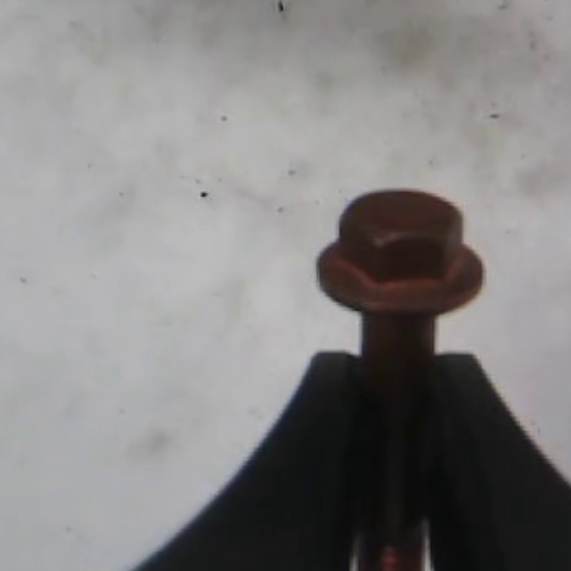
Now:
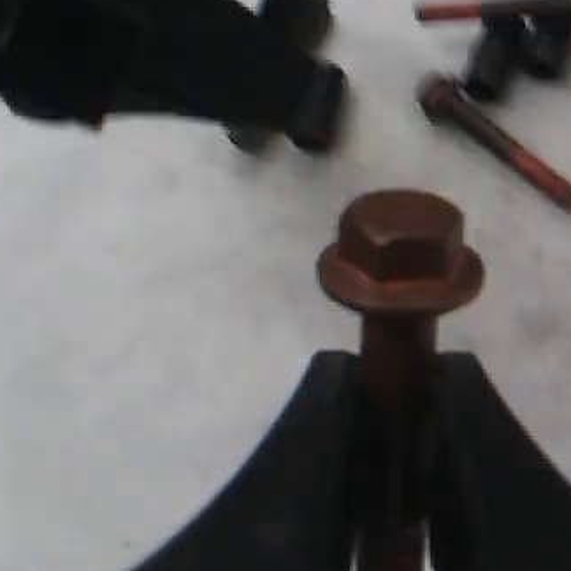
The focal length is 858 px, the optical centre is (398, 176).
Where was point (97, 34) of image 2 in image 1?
moved
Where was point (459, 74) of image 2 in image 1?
out of view
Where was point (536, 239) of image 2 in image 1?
out of view
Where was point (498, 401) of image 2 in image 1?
on the gripper
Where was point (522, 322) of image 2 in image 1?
[387, 45]
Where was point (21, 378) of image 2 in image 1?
out of view
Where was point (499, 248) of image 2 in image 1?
out of view
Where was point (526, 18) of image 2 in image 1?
out of view
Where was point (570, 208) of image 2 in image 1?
out of view
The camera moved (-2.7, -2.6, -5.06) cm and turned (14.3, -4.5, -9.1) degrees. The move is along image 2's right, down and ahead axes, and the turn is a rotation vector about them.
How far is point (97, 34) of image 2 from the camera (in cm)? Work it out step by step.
In image 1: it moved, so can't triangulate
Estimated depth ~ 18.4 cm
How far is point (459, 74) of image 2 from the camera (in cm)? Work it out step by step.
In image 1: out of view, so can't triangulate
Estimated depth ~ 36.4 cm
